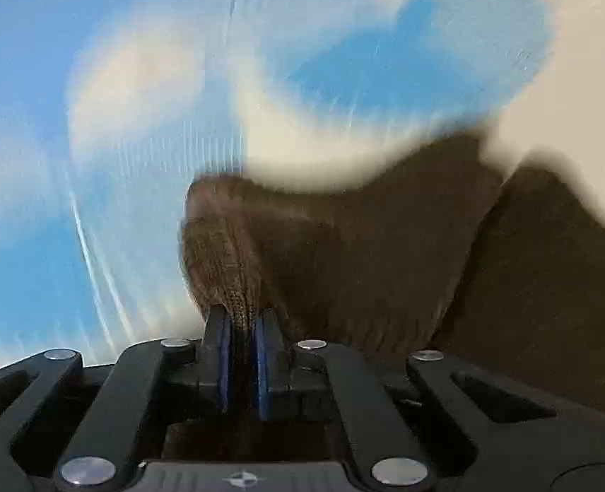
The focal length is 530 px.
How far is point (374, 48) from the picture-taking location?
39.0 centimetres

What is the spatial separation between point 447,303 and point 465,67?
0.211m

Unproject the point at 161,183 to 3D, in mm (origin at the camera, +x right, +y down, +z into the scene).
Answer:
(-95, -42, 347)

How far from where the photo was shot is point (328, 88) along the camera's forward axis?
0.373 m

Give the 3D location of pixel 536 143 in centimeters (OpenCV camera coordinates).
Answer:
(15.3, -6.3, 31.5)

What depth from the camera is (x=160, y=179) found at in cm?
34.8

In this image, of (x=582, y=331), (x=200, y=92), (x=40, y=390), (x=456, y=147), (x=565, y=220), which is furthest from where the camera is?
(x=200, y=92)

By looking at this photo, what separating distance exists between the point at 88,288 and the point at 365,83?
0.779ft

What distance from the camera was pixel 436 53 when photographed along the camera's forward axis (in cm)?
37.6

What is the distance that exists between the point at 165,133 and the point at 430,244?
0.220 metres

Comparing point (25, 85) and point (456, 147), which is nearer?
point (456, 147)

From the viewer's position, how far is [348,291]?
0.234 metres

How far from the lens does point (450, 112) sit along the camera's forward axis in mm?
342

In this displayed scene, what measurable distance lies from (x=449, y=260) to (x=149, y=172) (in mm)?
214

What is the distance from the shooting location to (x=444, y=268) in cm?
24.0

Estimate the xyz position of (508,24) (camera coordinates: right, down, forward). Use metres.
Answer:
(0.172, -0.175, 0.382)

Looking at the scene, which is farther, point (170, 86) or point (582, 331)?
point (170, 86)

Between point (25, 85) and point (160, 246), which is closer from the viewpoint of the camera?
point (160, 246)

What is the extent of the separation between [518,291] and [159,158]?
25.2 centimetres

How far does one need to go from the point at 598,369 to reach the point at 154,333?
0.755ft

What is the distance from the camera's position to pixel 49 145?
387 millimetres

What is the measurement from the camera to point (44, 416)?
0.071 meters

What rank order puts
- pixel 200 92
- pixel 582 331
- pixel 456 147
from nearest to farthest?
pixel 582 331 → pixel 456 147 → pixel 200 92
